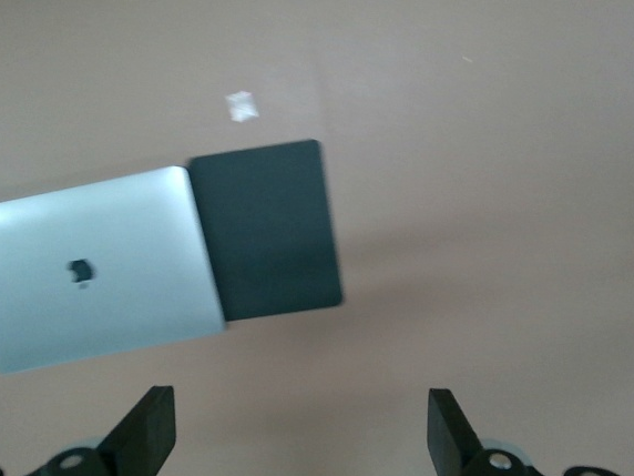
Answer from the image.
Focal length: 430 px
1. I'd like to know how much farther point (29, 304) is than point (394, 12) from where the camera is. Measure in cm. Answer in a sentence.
I'd say 7.4 cm.
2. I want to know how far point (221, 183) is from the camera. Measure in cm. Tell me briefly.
Somewhere near 51.4 cm.
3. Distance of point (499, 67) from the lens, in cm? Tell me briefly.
Around 47.8 cm.
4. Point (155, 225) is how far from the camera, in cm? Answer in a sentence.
I'd estimate 51.6 cm.
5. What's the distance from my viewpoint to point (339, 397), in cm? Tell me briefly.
Close to 57.5 cm.
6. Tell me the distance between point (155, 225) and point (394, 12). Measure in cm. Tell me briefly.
About 36.6 cm.
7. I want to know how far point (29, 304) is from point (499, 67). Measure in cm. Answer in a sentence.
The distance is about 63.4 cm.
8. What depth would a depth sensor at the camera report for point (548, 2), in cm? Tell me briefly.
Depth: 46.2 cm.
